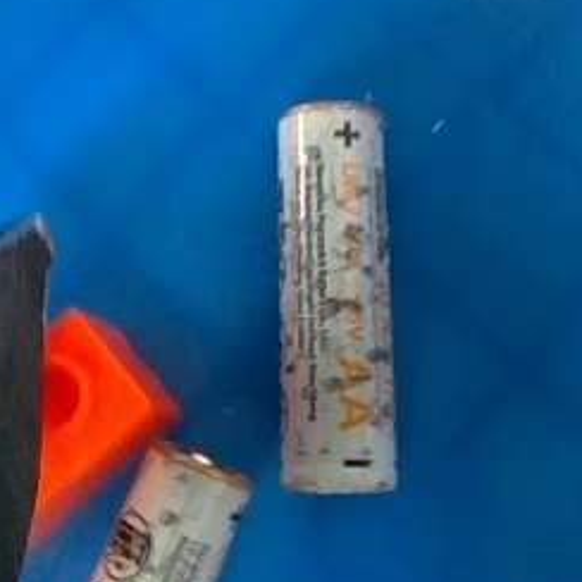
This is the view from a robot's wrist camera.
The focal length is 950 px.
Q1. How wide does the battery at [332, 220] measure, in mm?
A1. It's about 14 mm across.

